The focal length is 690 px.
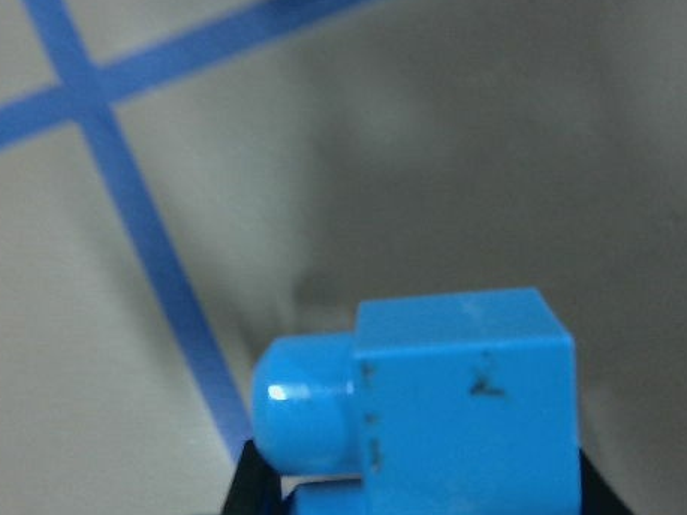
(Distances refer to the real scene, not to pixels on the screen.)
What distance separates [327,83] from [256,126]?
2.1 cm

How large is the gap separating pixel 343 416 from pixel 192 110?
0.285 feet

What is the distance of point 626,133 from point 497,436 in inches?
3.44

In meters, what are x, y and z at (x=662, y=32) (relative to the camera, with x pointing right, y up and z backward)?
(0.076, 0.054, -0.162)

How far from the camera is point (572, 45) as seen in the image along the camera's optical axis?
16.3 centimetres

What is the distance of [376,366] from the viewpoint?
0.119 meters

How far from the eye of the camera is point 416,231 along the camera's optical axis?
0.572 feet

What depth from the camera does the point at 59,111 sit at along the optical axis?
174 millimetres

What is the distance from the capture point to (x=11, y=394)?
190mm

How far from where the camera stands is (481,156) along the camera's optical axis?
0.170 m

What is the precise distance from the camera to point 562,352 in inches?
4.65

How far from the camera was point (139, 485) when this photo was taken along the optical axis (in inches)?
7.63

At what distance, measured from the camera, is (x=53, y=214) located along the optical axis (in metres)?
0.178

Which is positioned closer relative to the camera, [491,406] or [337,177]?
[491,406]

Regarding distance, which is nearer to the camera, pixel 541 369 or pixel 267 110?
pixel 541 369

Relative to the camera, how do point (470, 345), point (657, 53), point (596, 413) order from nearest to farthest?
point (470, 345)
point (657, 53)
point (596, 413)

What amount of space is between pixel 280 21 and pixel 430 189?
0.180ft

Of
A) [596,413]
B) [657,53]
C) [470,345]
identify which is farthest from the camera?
[596,413]

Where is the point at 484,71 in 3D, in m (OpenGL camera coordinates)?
(0.034, 0.045, -0.166)

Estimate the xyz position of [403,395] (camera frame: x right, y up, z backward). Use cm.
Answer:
(1.0, -2.4, -12.0)

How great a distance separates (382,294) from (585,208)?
0.055 meters

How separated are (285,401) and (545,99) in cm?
9.5

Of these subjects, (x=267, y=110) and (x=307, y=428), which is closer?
(x=307, y=428)
